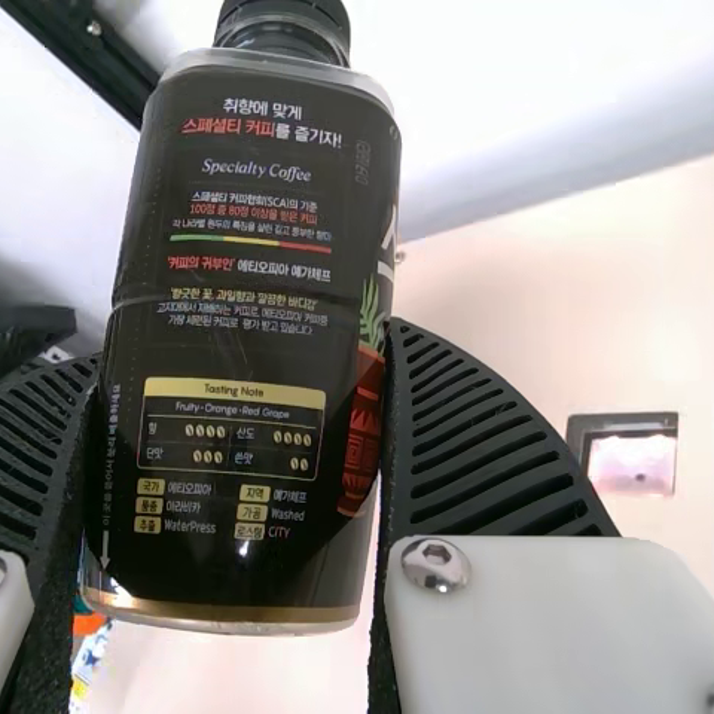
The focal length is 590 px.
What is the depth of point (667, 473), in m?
0.322
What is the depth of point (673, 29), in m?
0.382
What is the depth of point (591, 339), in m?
0.397
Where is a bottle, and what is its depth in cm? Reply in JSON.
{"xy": [234, 427], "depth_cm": 9.7}
